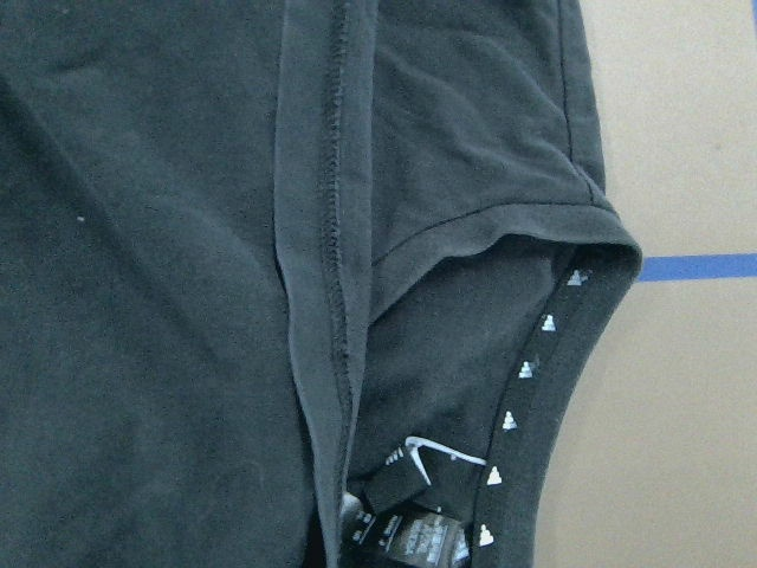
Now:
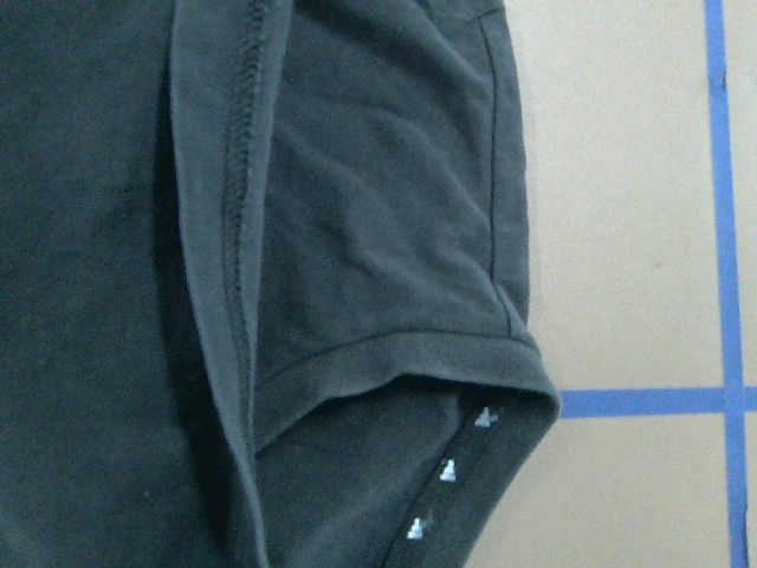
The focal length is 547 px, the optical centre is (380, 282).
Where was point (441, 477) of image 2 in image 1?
[543, 328]
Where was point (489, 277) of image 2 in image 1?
[568, 159]
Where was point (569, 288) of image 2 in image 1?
[639, 170]
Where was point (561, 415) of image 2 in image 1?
[642, 275]
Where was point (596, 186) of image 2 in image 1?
[655, 82]
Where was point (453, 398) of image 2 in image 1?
[548, 262]
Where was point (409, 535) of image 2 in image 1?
[521, 375]
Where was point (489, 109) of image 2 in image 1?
[555, 20]
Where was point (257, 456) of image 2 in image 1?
[392, 310]
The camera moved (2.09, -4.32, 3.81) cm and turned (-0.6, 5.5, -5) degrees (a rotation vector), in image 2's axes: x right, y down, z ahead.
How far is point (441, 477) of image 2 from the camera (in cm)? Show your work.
Match in image 1: (543, 328)
Lens distortion: small
Corrected for the turn = (543, 328) rotated by (0.6, -5.5, 5) degrees = (483, 333)
Disparity in y = 333 - 477 = -144 px
Pixels from centre = 333 - 282 = 51 px
Depth = (focal length · move down - pixels from centre · move ahead) / disparity = (547 · (-4.32) - 51 · 3.81) / (-144) = (-2363.04 - 194.31) / (-144) = -2557.35 / (-144) = 17.8 cm
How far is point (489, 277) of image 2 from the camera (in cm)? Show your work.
Match in image 1: (568, 159)
Lens distortion: small
Corrected for the turn = (568, 159) rotated by (0.6, -5.5, 5) degrees = (521, 171)
Disparity in y = 171 - 277 = -106 px
Pixels from centre = 171 - 282 = -111 px
Depth = (focal length · move down - pixels from centre · move ahead) / disparity = (547 · (-4.32) - (-111) · 3.81) / (-106) = (-2363.04 - (-422.91)) / (-106) = -1940.13 / (-106) = 18.3 cm
